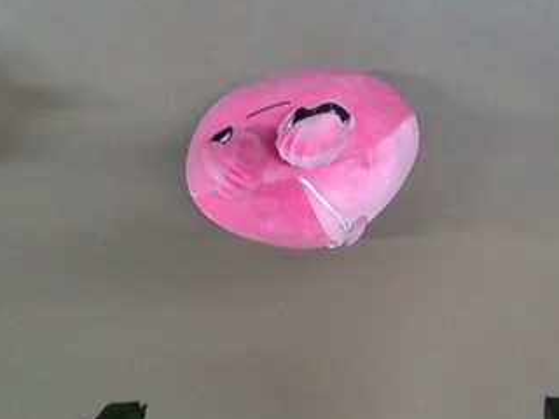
what depth is pixel <289, 226> at
Give it in inches.
Answer: ~20.7 inches
How distant is pixel <289, 226> from pixel <351, 336>? Give it in inches.
Answer: ~7.9 inches
Determine the distance from pixel <449, 250> to pixel <65, 241>. Give it in inches.
Answer: ~14.7 inches
Depth reading at pixel <65, 241>? Give it in inches.
Answer: ~27.7 inches
What's the 3D distance pixel <84, 54> to pixel <437, 322>? Give it in inches.
Answer: ~16.5 inches
what depth is pixel <449, 250> at
Give it in inches.
Answer: ~25.2 inches
